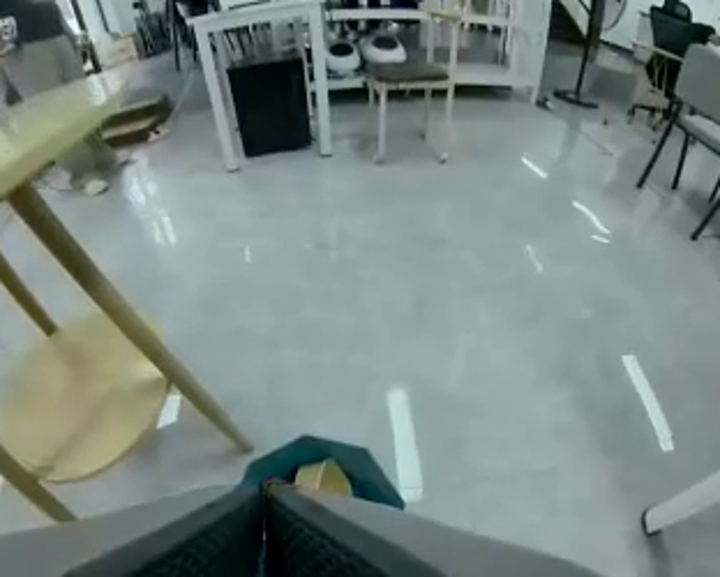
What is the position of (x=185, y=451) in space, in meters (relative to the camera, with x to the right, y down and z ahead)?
(-0.393, 0.386, 0.686)

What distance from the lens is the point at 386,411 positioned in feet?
2.637

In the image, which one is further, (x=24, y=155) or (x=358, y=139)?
(x=358, y=139)

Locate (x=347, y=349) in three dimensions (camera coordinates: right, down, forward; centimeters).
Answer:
(-3.1, 16.4, 92.8)

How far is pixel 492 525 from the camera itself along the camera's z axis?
63.2 centimetres

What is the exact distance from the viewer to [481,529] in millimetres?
626

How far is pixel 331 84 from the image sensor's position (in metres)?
2.382

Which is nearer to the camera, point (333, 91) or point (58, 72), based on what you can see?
point (58, 72)

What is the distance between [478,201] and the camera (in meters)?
1.490

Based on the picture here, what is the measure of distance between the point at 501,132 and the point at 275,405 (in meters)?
2.135

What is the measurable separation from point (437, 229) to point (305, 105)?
39.77 inches

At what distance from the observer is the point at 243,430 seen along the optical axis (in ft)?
2.426

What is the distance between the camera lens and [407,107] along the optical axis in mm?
2437

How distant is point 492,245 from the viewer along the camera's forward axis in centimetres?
127.7

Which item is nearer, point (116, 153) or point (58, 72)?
point (58, 72)

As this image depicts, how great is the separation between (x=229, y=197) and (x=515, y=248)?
1.221m

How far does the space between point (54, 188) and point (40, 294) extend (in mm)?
1312

